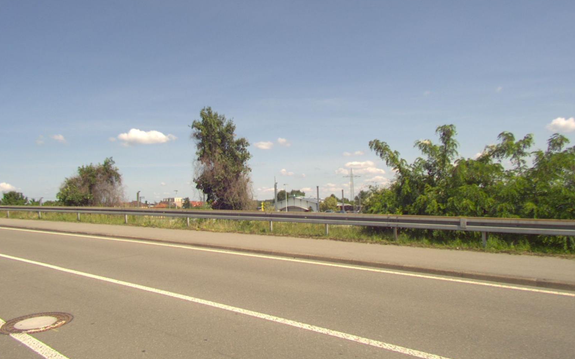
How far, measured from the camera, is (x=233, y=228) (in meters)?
13.9

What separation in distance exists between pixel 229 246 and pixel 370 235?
4109mm

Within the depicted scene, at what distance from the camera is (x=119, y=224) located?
16612 mm

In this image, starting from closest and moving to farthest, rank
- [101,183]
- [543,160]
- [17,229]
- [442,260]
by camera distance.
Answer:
[442,260] → [543,160] → [17,229] → [101,183]

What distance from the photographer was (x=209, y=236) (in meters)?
12.0

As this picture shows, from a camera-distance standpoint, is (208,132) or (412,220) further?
(208,132)

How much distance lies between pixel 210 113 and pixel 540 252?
43.5 ft

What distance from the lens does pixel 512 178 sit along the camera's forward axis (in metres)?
10.1

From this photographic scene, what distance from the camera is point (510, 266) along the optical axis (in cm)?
718

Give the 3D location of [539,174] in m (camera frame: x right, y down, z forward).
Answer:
(5.98, -0.10, 9.91)

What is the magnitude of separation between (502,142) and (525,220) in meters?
2.43

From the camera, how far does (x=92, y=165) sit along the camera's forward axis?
81.4ft

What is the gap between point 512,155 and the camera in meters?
11.1

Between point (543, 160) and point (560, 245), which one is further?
point (543, 160)

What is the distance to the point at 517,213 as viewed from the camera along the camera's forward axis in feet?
30.8

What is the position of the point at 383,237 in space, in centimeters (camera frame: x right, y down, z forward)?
(254, 153, 1065)

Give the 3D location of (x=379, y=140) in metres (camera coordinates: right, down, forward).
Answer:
(2.54, -1.05, 11.14)

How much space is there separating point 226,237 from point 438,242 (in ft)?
19.8

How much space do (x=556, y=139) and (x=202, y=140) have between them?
509 inches

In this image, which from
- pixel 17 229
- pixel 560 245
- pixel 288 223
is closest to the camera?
pixel 560 245

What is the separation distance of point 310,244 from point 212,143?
8.95 metres

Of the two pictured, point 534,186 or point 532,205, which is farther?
point 532,205

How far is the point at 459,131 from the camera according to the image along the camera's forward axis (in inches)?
393
